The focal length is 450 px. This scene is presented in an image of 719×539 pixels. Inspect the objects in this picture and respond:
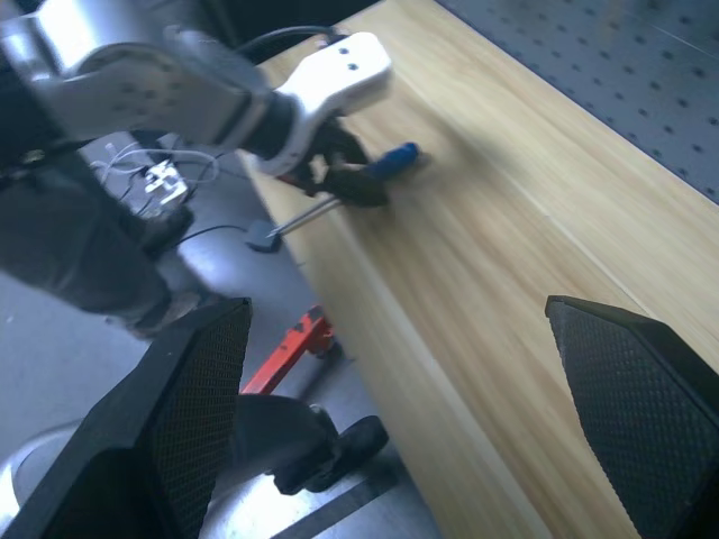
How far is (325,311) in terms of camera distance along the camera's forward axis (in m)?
0.349

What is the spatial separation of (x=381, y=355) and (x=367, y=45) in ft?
0.708

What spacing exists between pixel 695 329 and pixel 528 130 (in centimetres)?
20.3

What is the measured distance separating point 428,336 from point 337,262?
0.324 feet

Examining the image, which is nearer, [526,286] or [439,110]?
[526,286]

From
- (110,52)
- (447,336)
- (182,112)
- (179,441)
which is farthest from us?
(447,336)

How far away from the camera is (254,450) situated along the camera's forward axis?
43.4cm

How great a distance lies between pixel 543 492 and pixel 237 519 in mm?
910

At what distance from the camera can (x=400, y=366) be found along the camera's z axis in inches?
12.28

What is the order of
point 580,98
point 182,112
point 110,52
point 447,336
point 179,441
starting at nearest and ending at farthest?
point 179,441, point 110,52, point 182,112, point 447,336, point 580,98

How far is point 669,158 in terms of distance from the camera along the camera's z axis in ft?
1.078

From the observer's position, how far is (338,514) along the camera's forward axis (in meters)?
0.924

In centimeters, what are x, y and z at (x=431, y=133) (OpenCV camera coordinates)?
(7.2, -12.7, 41.5)

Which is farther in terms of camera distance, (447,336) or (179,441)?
(447,336)

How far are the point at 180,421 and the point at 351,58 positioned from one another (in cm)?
28.8

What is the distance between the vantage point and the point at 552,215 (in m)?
0.341

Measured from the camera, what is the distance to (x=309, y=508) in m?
0.949

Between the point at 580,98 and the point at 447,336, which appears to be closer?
the point at 447,336

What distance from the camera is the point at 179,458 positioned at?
0.216 feet

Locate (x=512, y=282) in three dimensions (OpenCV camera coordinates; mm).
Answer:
(115, 10, 322)

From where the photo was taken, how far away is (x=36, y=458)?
312 millimetres

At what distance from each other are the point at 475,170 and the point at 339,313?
17.0 cm

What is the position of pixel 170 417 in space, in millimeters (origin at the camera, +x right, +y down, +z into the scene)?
(-27, 22, 64)
